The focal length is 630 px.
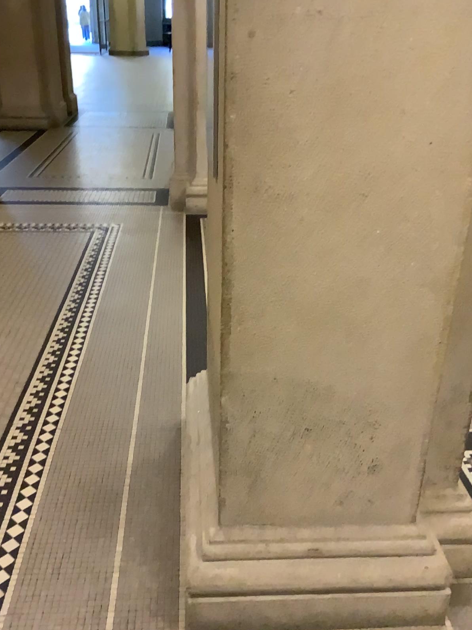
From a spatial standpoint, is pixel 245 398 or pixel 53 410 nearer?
pixel 245 398

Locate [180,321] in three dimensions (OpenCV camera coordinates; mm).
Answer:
(-300, 36, 3413)

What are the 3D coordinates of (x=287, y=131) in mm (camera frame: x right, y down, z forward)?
(103, -369, 1267)

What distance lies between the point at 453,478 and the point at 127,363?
1645 mm

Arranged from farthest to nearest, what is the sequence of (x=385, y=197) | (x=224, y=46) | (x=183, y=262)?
(x=183, y=262) → (x=385, y=197) → (x=224, y=46)

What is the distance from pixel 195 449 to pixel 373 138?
1.19 meters

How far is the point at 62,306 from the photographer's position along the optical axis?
11.7 feet

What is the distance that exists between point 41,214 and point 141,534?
3.41 m

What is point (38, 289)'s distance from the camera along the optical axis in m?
3.78

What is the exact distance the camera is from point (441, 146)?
130 centimetres

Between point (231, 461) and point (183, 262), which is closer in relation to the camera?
point (231, 461)

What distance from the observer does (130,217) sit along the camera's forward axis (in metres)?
4.81

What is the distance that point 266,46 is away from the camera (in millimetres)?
1192

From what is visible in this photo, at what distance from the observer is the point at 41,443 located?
8.07 ft

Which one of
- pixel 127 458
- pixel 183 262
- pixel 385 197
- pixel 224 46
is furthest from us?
pixel 183 262

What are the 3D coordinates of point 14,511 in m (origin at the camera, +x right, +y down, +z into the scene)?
(-0.74, 0.66, 2.12)

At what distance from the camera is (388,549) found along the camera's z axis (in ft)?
5.67

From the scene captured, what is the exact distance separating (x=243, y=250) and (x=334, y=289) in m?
0.23

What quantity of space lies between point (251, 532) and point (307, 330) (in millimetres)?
608

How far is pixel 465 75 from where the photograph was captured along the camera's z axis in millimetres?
1243

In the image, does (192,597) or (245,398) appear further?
(192,597)

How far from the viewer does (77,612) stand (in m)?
1.78

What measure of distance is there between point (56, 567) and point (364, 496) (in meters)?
0.96
